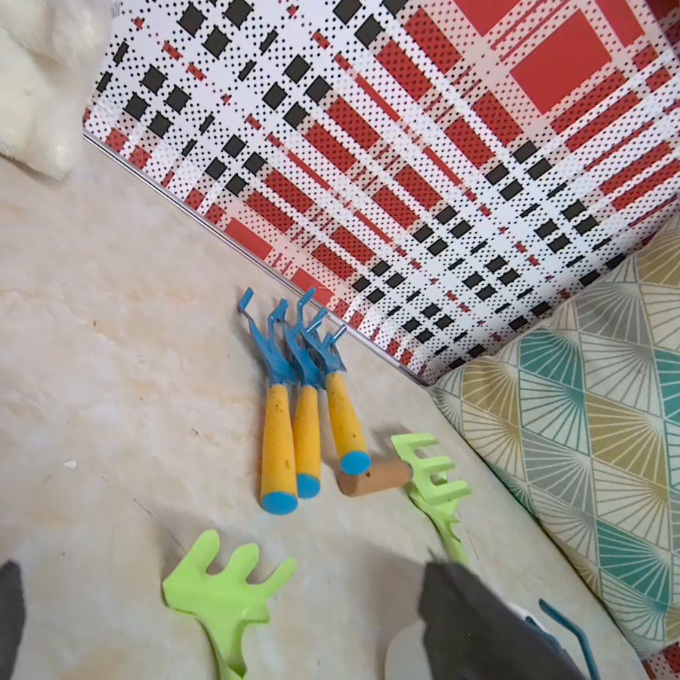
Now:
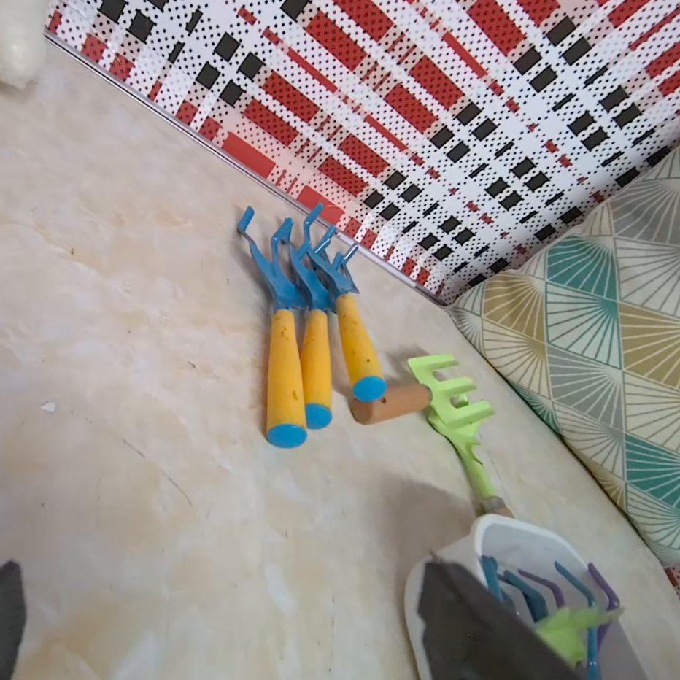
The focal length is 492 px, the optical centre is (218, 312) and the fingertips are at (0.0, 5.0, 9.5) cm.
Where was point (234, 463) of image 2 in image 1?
[230, 526]
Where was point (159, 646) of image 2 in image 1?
out of view
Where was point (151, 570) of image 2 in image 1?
[155, 622]
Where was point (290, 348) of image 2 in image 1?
[283, 420]
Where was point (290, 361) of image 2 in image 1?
[283, 433]
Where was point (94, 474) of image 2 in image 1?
[108, 528]
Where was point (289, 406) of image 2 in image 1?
[281, 475]
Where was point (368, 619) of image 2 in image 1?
out of view
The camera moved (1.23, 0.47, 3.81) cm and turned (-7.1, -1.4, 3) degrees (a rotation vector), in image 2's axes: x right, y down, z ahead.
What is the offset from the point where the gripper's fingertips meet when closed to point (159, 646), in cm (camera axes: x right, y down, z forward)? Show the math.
Same point in image 1: out of view, so can't triangulate
Depth by eye ≈ 21.0 cm
Right of the camera ≈ -2.5 cm
Down from the camera ≈ 13.4 cm
From the fingertips = (right, down, depth) - fingertips = (-2.5, 13.4, 21.0) - (0.0, 5.0, 9.5) = (-2.5, 8.4, 11.5) cm
Between the fingers? no
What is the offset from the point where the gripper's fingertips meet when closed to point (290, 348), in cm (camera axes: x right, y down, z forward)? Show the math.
Same point in image 1: (283, 420)
Lens distortion: small
Without the rotation = (283, 420) rotated by (7.1, 1.4, -3) degrees = (298, 354)
Shift in x = 298 - 290 = 8 px, too small to triangulate
Depth by eye ≈ 35.2 cm
Right of the camera ≈ 5.1 cm
Down from the camera ≈ 2.4 cm
From the fingertips = (right, down, depth) - fingertips = (5.1, 2.4, 35.2) - (0.0, 5.0, 9.5) = (5.1, -2.6, 25.7) cm
Between the fingers? no
